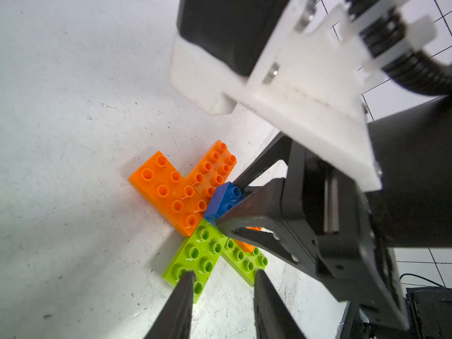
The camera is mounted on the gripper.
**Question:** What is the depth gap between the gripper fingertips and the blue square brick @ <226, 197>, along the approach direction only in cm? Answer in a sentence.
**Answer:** The axial distance from the jaws to the blue square brick @ <226, 197> is 6.4 centimetres.

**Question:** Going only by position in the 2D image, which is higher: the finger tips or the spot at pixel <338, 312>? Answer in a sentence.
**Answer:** In the 2D image, the finger tips appear higher than the spot at pixel <338, 312>.

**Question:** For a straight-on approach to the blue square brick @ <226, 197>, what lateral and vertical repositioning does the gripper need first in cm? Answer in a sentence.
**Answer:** For the TCP to aim directly at the blue square brick @ <226, 197>, the required in-plane correction is 1.1 centimetres right and 0.1 centimetres up.

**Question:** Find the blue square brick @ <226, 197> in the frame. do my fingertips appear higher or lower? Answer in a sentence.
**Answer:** The fingertips are lower in the frame.

